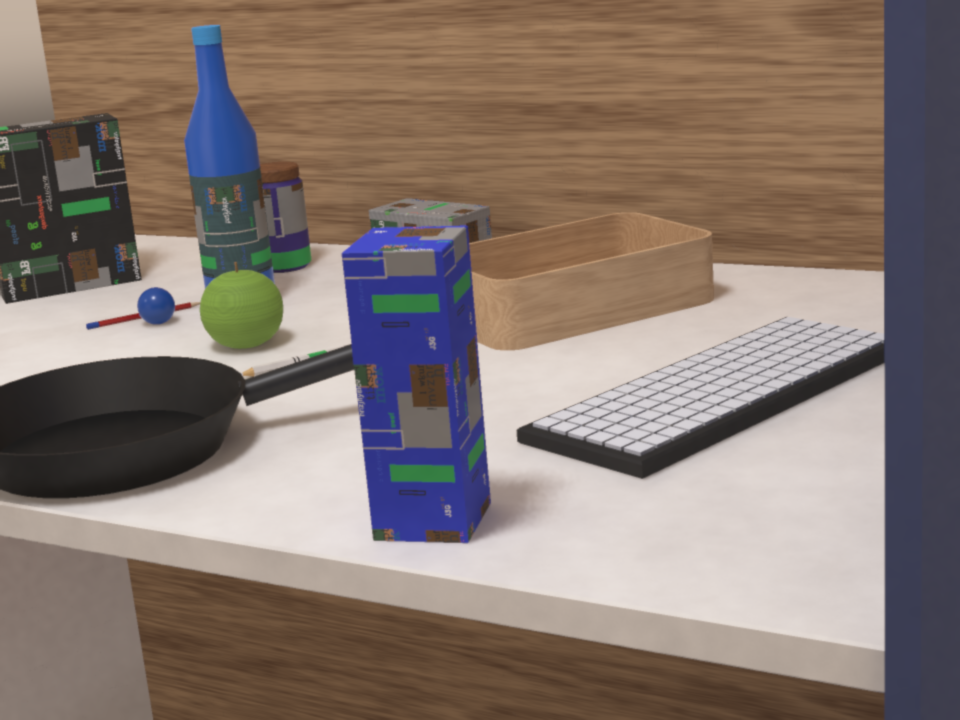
Prompt: What is the Euclidean distance between the pan seen at (129, 416) and the keyboard seen at (706, 396)?
a) 0.50 m
b) 0.94 m
Response: a)

Prompt: What is the distance between the camera and the pan seen at (129, 416)?
a) 1.35 m
b) 0.74 m
c) 0.41 m
Response: a)

Prompt: Which of these two is further from the camera: the keyboard seen at (706, 396), the pencil seen at (133, 316)?
a) the pencil
b) the keyboard
Response: a)

Prompt: how far the pencil seen at (133, 316) from the point at (653, 377)
a) 0.31 m
b) 0.64 m
Response: b)

Prompt: Tell me the distance from the viewpoint to the bin seen at (590, 284).
a) 1.02 m
b) 1.48 m
Response: b)

